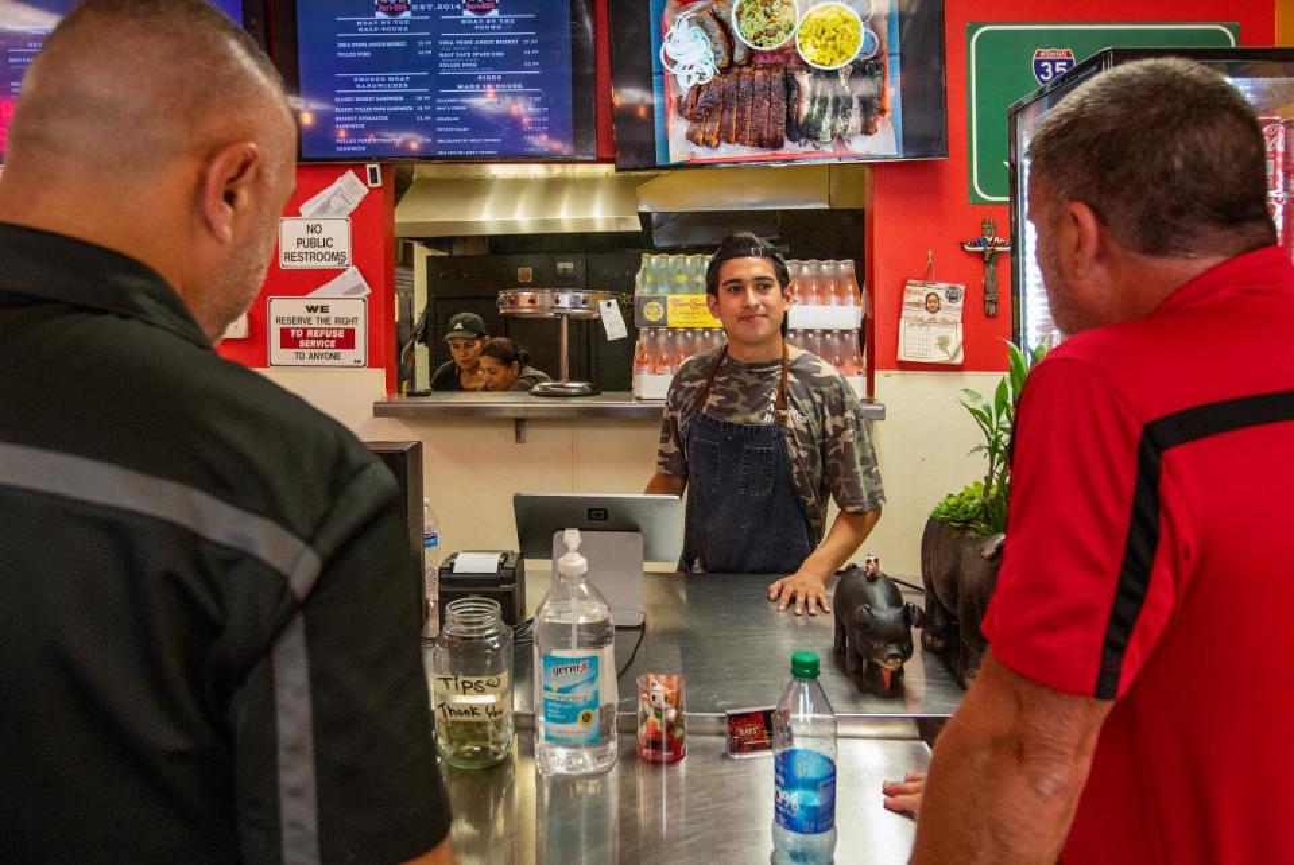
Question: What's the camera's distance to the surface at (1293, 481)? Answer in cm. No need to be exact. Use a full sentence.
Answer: By my estimate, the surface at (1293, 481) is 121 cm from the camera.

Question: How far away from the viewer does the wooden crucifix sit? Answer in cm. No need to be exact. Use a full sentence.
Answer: The estimated depth of the wooden crucifix from the camera is 346 cm.

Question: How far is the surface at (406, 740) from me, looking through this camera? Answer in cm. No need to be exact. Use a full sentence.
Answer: The z-distance from the camera to the surface at (406, 740) is 111 cm.

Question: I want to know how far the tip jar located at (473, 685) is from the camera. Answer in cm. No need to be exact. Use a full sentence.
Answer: In camera coordinates, the tip jar located at (473, 685) has a depth of 165 cm.

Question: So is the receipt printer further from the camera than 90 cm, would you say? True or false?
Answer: true

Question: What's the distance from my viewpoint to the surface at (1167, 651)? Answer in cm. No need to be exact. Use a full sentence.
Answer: The camera sees the surface at (1167, 651) at a depth of 126 cm.

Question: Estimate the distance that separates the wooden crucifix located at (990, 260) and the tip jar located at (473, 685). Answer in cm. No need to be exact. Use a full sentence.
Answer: The distance of the wooden crucifix located at (990, 260) from the tip jar located at (473, 685) is about 225 cm.

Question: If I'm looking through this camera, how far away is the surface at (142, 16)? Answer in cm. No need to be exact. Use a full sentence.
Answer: The camera sees the surface at (142, 16) at a depth of 118 cm.

